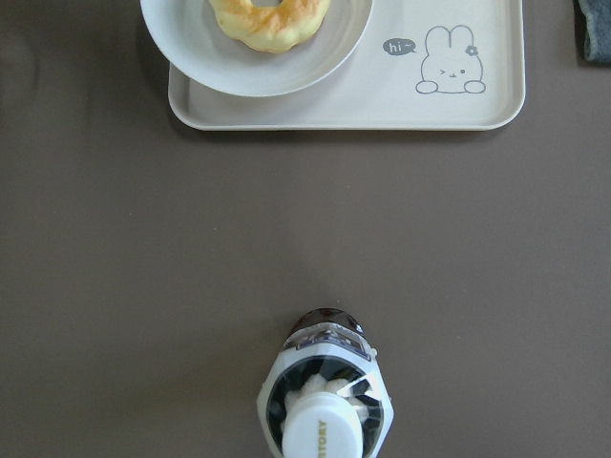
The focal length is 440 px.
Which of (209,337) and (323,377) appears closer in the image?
(323,377)

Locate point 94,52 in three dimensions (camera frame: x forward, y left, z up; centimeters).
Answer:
(40.9, 19.6, 16.2)

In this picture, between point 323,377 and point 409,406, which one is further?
point 409,406

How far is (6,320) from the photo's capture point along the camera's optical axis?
1.269ft

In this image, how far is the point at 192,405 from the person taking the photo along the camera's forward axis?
0.371m

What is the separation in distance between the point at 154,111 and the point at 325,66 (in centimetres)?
15.9

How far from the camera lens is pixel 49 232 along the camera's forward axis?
39.3 cm

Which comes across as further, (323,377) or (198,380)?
(198,380)

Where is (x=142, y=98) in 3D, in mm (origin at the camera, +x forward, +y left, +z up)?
(401, 149, 117)

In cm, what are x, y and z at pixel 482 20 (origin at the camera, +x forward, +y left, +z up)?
(39.1, -15.6, 18.4)

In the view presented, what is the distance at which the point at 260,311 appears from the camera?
37.6 centimetres

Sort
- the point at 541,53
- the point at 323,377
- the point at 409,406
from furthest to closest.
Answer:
the point at 541,53 → the point at 409,406 → the point at 323,377

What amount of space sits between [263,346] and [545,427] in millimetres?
238

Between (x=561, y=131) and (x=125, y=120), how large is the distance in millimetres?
384

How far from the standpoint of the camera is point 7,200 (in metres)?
0.398

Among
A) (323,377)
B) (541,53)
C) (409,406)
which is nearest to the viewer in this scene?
(323,377)

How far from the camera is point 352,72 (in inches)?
15.41

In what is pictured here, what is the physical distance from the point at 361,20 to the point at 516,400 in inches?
13.50

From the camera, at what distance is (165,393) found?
373mm

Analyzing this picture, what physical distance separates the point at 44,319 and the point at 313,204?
0.256 m

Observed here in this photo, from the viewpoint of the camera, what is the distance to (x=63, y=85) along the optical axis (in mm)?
407

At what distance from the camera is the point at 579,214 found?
1.215 feet

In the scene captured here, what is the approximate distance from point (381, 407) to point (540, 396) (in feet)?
0.763
